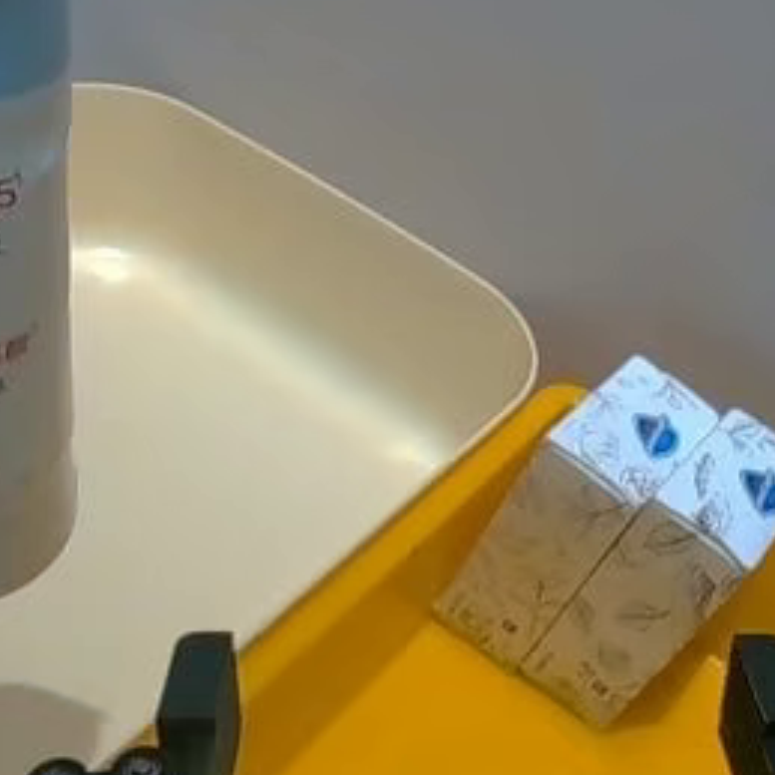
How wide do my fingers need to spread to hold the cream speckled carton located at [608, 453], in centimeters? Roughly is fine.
3 centimeters
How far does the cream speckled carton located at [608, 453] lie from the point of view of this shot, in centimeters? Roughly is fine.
35 centimeters
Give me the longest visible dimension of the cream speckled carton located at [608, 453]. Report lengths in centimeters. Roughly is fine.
11 centimeters
